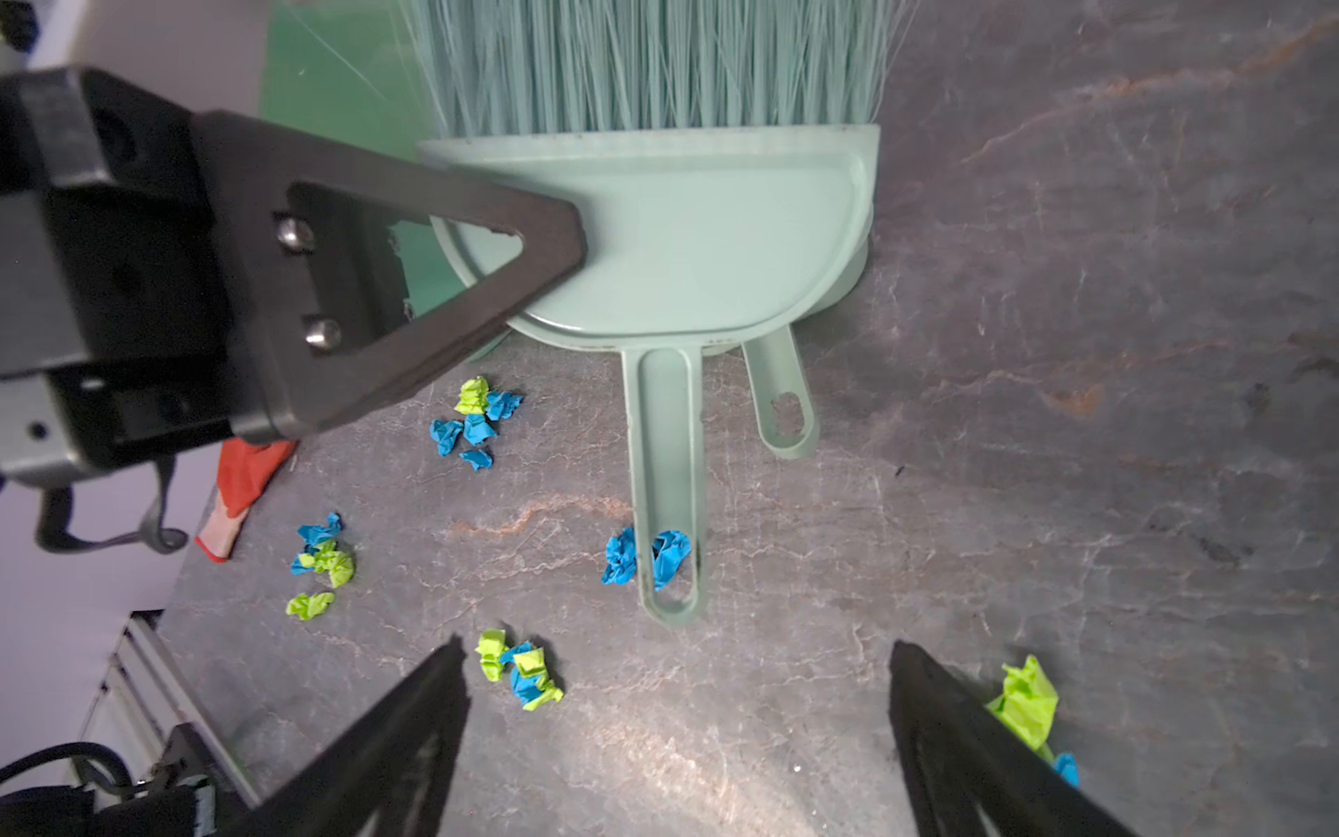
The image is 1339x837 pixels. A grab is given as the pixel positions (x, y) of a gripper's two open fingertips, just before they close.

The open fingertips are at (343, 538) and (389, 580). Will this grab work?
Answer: No

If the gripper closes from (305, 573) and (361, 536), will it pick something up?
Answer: No

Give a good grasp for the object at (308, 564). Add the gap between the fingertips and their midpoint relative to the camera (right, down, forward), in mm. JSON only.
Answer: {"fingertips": [[326, 517], [326, 580]], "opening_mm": 55, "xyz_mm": [-314, 121, 420]}

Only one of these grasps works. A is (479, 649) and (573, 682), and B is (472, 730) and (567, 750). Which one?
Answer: A

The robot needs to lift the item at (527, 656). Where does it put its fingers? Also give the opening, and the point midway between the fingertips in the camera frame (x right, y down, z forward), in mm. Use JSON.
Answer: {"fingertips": [[491, 707], [556, 619]], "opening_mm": 70, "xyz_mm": [-97, 154, 296]}

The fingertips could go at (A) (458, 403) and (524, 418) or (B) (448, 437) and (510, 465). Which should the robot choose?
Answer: A

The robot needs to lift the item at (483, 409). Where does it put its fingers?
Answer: [[471, 372], [494, 456]]

